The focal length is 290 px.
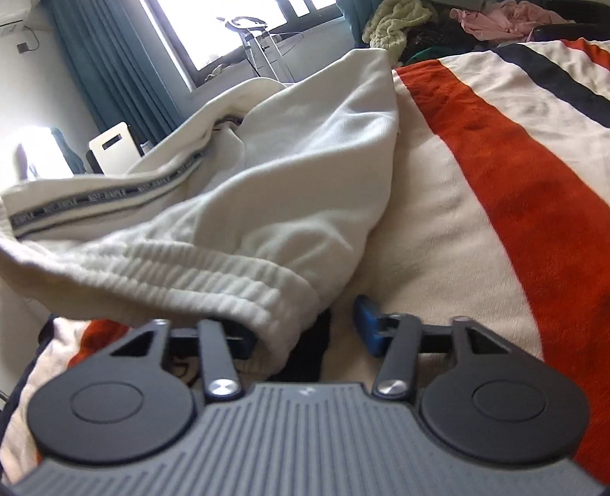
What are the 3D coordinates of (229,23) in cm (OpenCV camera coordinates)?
(-35.8, -103.8, 101.2)

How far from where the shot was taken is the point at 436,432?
1.67 inches

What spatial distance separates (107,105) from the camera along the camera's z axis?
1523mm

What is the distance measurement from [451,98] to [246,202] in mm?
356

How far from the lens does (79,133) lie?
4.814 ft

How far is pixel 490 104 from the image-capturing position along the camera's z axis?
27.4 cm

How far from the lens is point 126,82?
4.632 ft

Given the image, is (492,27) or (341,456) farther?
(492,27)

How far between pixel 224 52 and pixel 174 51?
35.7 cm

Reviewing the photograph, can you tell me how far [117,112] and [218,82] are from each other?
0.800 meters

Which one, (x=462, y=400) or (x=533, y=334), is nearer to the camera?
(x=462, y=400)

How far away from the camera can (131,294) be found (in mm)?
106

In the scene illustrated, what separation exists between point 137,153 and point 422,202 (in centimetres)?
155.1

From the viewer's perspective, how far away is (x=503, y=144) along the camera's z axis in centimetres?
20.8

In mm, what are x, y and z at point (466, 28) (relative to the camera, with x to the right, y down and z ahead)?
(667, -897, 794)

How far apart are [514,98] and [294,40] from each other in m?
1.493

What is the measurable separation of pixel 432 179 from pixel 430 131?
0.356 feet

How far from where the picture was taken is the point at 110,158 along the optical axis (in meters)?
1.110

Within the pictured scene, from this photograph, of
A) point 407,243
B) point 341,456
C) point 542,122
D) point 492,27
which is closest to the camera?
point 341,456

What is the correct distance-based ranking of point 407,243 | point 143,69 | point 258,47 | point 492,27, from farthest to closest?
point 143,69 → point 258,47 → point 492,27 → point 407,243

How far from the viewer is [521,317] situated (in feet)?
0.360

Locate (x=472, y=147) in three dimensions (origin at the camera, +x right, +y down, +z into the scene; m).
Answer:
(0.156, -0.093, 0.225)

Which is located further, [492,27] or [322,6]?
[322,6]
